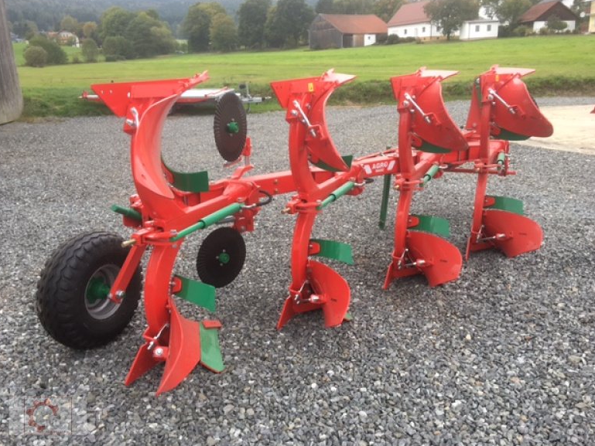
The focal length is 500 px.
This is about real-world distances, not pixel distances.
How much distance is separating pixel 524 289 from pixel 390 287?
1.04 m

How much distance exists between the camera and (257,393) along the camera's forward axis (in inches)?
108

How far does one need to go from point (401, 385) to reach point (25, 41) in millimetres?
42841

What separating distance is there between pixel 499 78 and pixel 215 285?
9.82 ft

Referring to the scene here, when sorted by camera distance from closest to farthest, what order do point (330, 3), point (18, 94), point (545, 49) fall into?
point (18, 94)
point (545, 49)
point (330, 3)

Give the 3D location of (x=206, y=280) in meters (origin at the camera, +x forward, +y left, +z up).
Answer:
(3.74, 0.68, -0.43)

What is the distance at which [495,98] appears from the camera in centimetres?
428

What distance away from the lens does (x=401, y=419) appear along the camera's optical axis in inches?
100

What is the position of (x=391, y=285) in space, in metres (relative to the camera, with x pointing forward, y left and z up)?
(4.01, -0.75, -0.50)

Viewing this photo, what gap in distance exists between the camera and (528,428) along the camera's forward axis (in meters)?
2.46

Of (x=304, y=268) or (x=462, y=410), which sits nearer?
(x=462, y=410)

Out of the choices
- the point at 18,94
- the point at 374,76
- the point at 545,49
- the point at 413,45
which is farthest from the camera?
the point at 413,45

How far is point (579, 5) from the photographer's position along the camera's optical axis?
5555 centimetres

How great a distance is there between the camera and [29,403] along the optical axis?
8.79 feet

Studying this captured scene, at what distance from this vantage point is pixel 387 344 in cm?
321

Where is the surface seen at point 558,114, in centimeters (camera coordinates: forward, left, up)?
(1376, -718, 300)

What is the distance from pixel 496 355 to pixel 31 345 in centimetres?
291

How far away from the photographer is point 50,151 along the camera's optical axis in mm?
10125

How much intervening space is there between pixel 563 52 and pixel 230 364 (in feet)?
97.4

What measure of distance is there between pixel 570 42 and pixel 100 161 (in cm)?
3204

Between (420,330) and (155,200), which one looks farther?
(420,330)

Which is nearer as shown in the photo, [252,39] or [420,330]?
[420,330]

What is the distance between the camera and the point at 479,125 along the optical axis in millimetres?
4809
